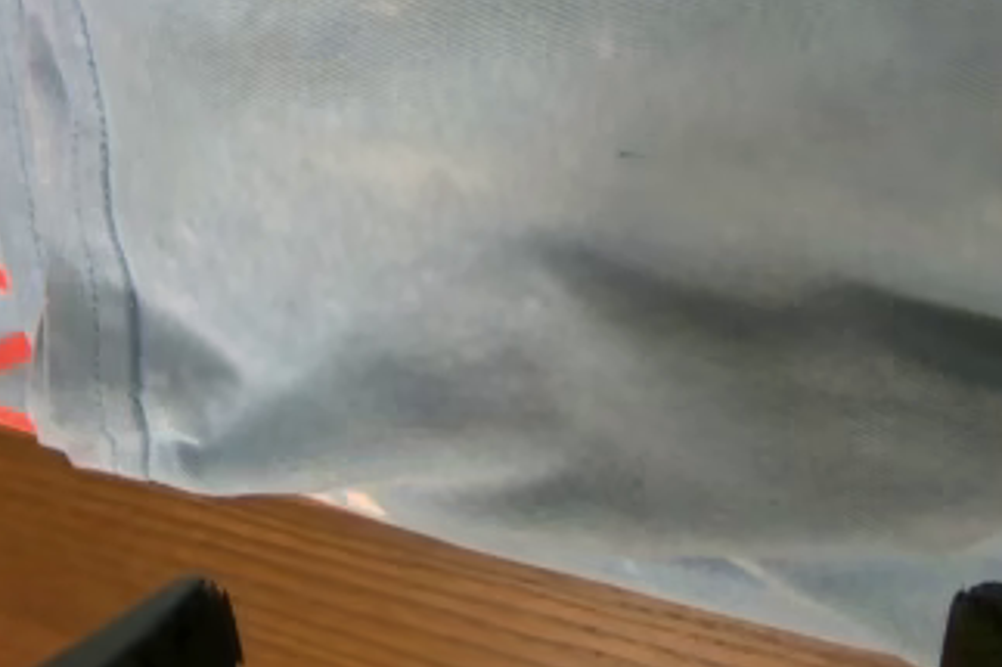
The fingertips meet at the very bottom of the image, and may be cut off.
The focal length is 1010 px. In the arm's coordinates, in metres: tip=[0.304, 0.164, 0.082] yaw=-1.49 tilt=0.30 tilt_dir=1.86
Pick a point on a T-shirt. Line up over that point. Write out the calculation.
T-shirt: pixel (618, 141)
Spot straight below the gripper: (737, 252)
Error right in the picture ≈ -0.020 m
Error up in the picture ≈ 0.018 m
Picture right, in the arm's axes = (cos(yaw), sin(yaw)) = (cos(-1.49), sin(-1.49)) = (0.081, -0.997)
Picture up, in the arm's axes = (-sin(yaw), cos(yaw)) = (0.997, 0.081)
Move = error right × picture right + error up × picture up = -0.020 × (0.081, -0.997) + 0.018 × (0.997, 0.081) = (0.016, 0.021) m
New position = tip + move = (0.304, 0.164) + (0.016, 0.021) = (0.320, 0.185) m
Length of the move = √(0.016² + 0.021²) = 0.026 m
Already lined up (within 0.02 m)? 0.026 ≥ 0.02, so no
